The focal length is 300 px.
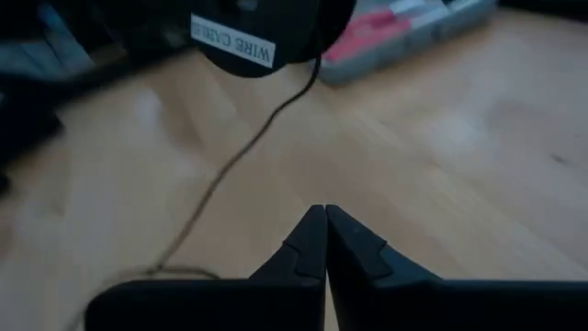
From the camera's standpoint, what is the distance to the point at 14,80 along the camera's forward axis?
1.257 feet

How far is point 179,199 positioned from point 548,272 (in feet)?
0.749

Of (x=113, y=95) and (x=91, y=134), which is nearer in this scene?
(x=91, y=134)

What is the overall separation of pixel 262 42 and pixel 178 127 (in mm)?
229

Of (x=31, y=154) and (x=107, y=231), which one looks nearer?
(x=107, y=231)

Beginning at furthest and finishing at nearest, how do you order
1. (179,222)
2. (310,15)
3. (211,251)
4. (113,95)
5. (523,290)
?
(113,95) > (179,222) > (211,251) > (310,15) > (523,290)

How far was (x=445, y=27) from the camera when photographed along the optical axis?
0.288 metres

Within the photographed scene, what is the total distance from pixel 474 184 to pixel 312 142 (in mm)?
116

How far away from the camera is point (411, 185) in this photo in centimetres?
18.8

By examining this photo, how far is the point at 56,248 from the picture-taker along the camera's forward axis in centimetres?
22.4

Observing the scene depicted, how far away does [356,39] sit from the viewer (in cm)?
29.4

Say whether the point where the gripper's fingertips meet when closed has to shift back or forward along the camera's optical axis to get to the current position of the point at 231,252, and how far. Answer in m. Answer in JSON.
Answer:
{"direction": "forward", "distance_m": 0.075}

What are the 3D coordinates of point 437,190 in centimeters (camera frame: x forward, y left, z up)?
(18.0, -8.5, -1.5)

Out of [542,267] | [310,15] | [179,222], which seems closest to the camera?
[310,15]

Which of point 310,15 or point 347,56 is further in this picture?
point 347,56

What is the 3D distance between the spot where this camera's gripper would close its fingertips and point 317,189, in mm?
94

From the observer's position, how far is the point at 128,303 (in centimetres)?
3.5

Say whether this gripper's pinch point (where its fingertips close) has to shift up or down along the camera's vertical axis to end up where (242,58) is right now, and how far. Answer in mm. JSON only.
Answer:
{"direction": "up", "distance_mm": 59}

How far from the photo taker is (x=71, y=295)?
190 mm

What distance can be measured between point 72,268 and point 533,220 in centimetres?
28.8

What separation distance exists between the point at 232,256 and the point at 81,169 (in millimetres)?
214

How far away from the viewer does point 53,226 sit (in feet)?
0.796

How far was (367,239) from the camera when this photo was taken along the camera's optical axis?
0.075 m

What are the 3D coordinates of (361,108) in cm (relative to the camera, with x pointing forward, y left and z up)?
(25.4, -5.5, 4.9)

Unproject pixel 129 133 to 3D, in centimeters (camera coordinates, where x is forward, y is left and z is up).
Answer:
(32.1, 18.2, 3.5)

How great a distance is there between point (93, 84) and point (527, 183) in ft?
1.684

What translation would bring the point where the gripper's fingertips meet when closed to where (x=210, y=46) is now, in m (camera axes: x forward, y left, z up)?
(0.006, 0.044, 0.065)
